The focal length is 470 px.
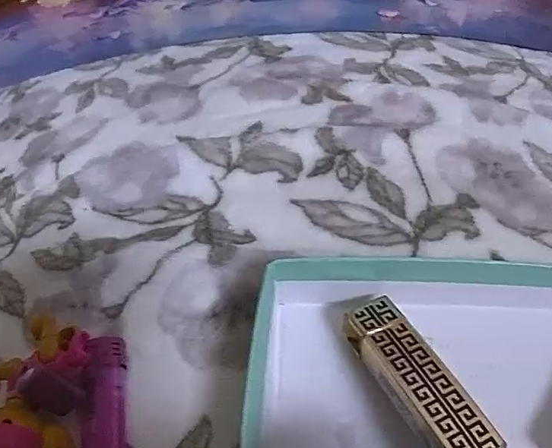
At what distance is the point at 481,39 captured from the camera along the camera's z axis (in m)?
0.350

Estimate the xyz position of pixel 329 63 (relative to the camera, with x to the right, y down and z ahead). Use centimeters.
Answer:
(3.9, -11.8, 32.4)

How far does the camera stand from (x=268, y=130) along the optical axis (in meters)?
0.278

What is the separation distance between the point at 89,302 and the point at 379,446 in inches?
5.79

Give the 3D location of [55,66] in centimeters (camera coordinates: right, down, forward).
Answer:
(-18.4, -15.0, 36.5)

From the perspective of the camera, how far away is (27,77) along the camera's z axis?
368 mm

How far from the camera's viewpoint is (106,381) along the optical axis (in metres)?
0.174

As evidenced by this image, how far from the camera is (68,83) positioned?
1.140 feet

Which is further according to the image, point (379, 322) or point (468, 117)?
point (468, 117)

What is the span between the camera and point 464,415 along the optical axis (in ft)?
0.441

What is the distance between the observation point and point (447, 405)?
139mm

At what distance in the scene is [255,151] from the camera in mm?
263

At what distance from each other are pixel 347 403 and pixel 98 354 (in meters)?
0.105

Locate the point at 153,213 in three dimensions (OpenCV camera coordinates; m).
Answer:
(-0.063, -0.007, 0.240)

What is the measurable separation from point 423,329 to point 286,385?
0.206 ft

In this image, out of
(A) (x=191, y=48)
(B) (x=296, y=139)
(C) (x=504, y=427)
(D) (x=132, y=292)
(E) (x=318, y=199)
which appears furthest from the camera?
(A) (x=191, y=48)

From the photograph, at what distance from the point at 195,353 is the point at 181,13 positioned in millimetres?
278

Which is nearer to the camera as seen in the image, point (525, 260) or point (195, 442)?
point (195, 442)

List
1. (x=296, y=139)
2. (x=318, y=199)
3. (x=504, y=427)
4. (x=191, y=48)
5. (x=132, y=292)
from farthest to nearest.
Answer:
(x=191, y=48), (x=296, y=139), (x=318, y=199), (x=132, y=292), (x=504, y=427)

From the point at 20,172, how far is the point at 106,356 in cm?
17.0

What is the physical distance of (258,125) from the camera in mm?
281

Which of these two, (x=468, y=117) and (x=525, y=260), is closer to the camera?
(x=525, y=260)

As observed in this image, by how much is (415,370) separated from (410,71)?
0.769 feet
